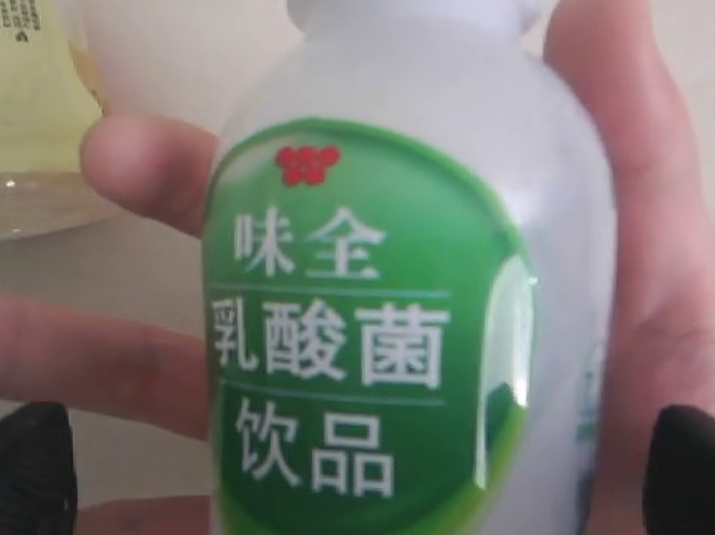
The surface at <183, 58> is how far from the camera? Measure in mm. 221 millimeters
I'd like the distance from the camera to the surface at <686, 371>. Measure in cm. 10.9 centimeters
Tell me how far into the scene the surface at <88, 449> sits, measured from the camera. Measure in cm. 10.4 centimeters
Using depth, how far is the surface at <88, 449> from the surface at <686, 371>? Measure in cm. 8.5 centimeters
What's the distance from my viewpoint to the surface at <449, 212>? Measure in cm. 8.0 centimeters
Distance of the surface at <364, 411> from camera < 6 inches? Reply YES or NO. YES
